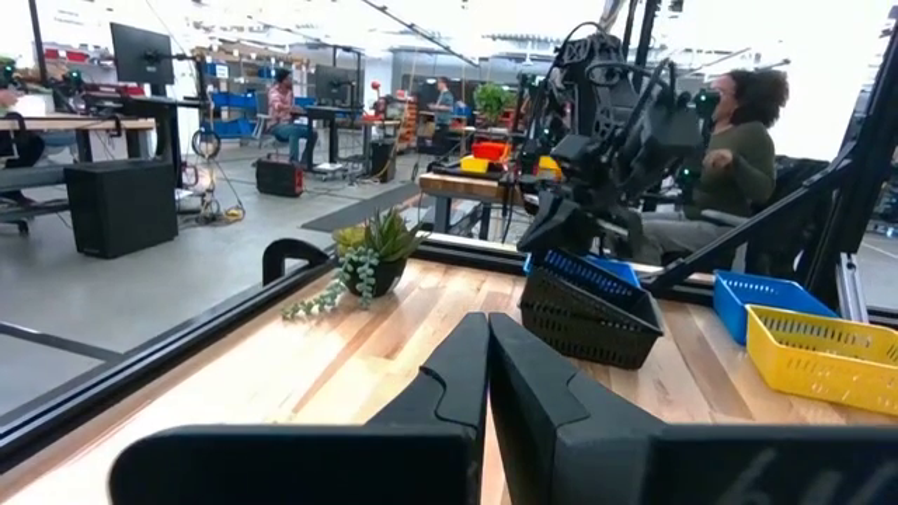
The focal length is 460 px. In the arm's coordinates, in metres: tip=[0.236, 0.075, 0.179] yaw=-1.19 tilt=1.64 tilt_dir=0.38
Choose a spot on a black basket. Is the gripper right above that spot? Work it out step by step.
Black basket: at (590, 316)
Where the gripper would land: below the image
Offset right in the image ≈ 0.149 m
Offset up in the image ≈ 0.348 m
Image right, in the arm's axes = (cos(yaw), sin(yaw)) = (cos(-1.19), sin(-1.19)) = (0.372, -0.928)
Image up, in the arm's axes = (-sin(yaw), cos(yaw)) = (0.928, 0.372)
Move = offset right × image right + offset up × image up = 0.149 × (0.372, -0.928) + 0.348 × (0.928, 0.372) = (0.378, -0.009) m
Goal = tip + move = (0.236, 0.075) + (0.378, -0.009) = (0.614, 0.066) m
Length of the move = √(0.378² + (-0.009)²) = 0.378 m
Lined up (within 0.02 m)? 0.378 ≥ 0.02, so no
